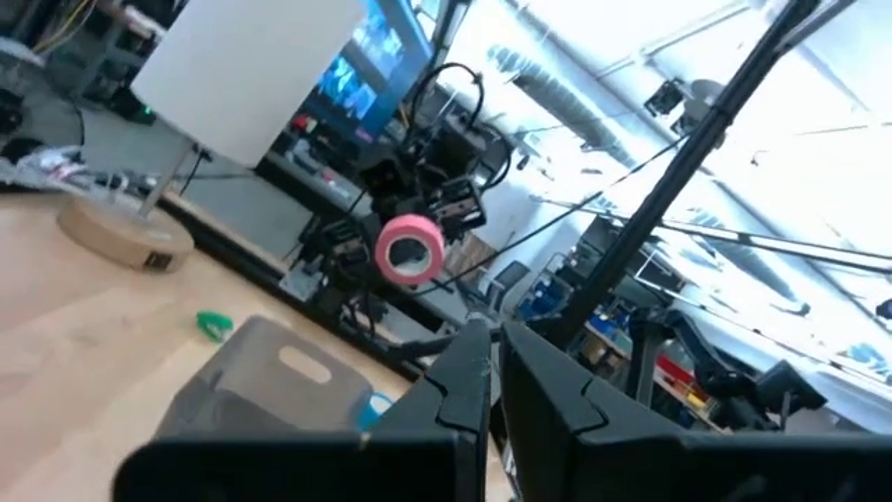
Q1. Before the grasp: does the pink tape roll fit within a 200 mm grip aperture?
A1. Yep.

